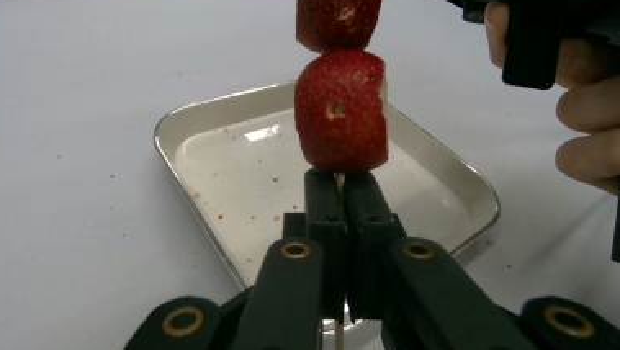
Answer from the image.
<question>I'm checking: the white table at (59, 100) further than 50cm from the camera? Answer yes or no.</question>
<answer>no</answer>
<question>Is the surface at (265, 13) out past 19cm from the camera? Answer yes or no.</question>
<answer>yes</answer>
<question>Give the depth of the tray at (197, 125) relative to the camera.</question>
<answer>Close to 20.9cm.</answer>
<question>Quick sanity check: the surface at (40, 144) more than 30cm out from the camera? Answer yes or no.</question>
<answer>no</answer>
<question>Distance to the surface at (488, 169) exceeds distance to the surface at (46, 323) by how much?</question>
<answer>11.7cm behind.</answer>
